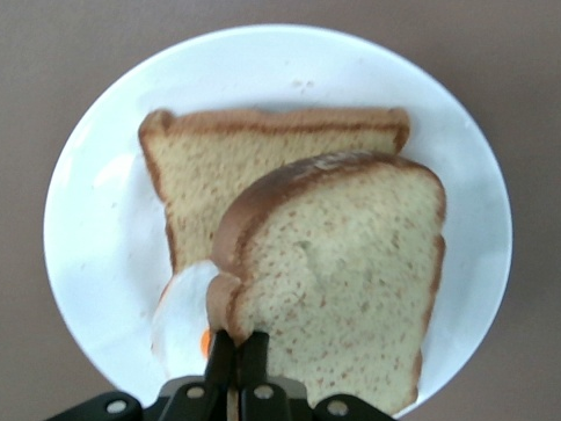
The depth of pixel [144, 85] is 0.19 meters.
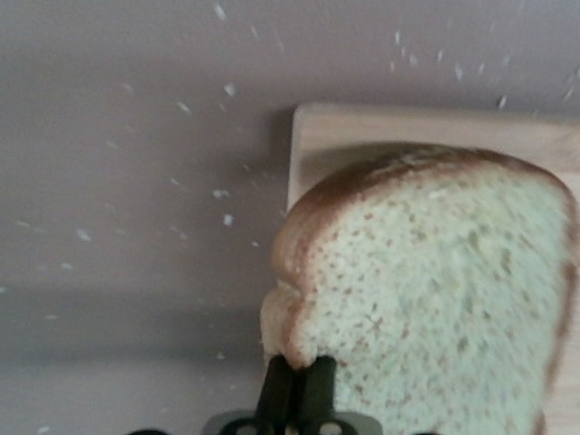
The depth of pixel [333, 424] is 0.12 meters.
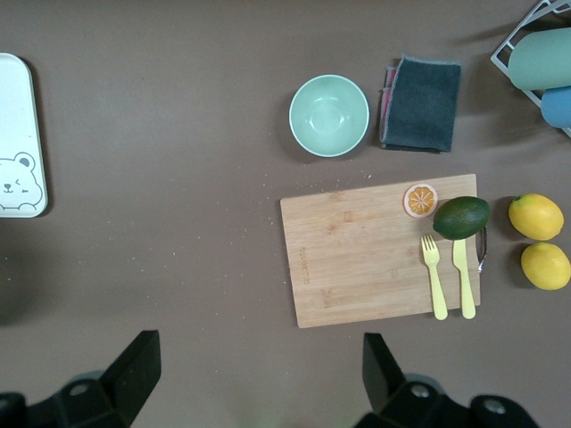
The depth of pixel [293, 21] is 0.54 meters.
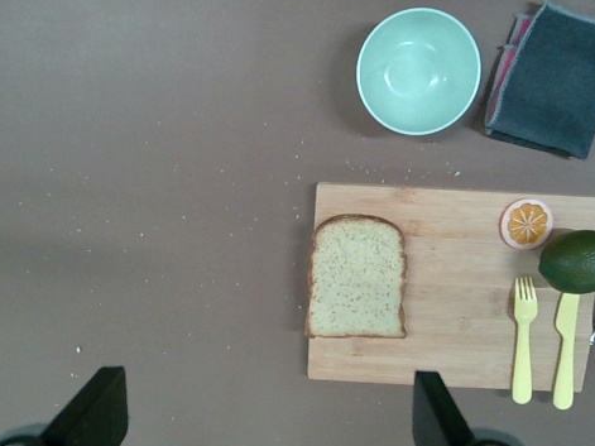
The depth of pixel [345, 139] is 0.54 meters.
